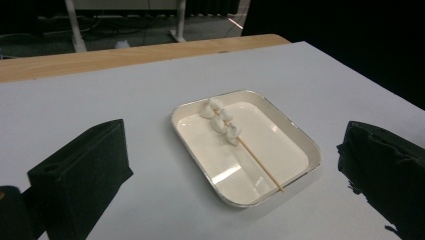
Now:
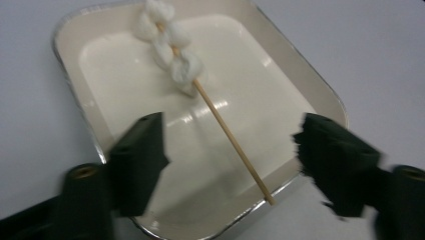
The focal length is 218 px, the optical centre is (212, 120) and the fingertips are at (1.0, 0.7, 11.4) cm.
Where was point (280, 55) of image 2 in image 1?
[280, 122]
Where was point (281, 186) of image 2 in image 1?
[288, 185]
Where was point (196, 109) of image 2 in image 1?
[238, 151]
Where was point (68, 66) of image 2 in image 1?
[179, 131]
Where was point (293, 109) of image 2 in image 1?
[291, 151]
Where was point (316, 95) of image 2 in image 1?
[303, 143]
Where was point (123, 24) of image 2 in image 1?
[195, 110]
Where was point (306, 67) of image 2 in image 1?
[295, 128]
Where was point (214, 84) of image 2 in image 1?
[246, 138]
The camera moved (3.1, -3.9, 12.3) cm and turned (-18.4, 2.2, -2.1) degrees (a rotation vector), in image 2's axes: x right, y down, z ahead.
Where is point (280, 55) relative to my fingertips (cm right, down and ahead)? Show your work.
Same point in image 1: (280, 122)
Lens distortion: small
With the camera's turn undone = (280, 122) rotated by (18.4, -2.2, 2.1) degrees = (275, 53)
Shift in x = 275 - 280 = -5 px, too small to triangulate
Estimated depth ≈ 17.2 cm
Right of the camera = (x - centre x) × depth / focal length = (280 - 212) × 17.2 / 218 = 5.4 cm
Down from the camera = (y - centre y) × depth / focal length = (55 - 120) × 17.2 / 218 = -5.1 cm
Offset = (right, down, depth) - fingertips = (5.4, -5.1, 17.2) - (1.0, 0.7, 11.4) = (4.4, -5.8, 5.8) cm
If I closed now, would that point be between the fingertips? no
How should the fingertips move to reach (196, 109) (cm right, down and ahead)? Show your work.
Same point in image 1: (238, 151)
Lens distortion: small
With the camera's turn undone = (238, 151) rotated by (18.4, -2.2, 2.1) degrees = (230, 81)
Shift in x = 230 - 196 = 34 px
Pixels from centre = 230 - 212 = 18 px
Depth = (focal length × move right - pixels from centre × move ahead) / shift = (218 × 3.1 - 18 × 12.3) / 34 = (675.8 - 221.4) / 34 = 454.4 / 34 = 13.4 cm
Right of the camera = (x - centre x) × depth / focal length = (196 - 212) × 13.4 / 218 = -1.0 cm
Down from the camera = (y - centre y) × depth / focal length = (109 - 120) × 13.4 / 218 = -0.7 cm
Offset = (right, down, depth) - fingertips = (-1.0, -0.7, 13.4) - (1.0, 0.7, 11.4) = (-2.0, -1.4, 2.0) cm
If I closed now, would that point be between the fingertips? no
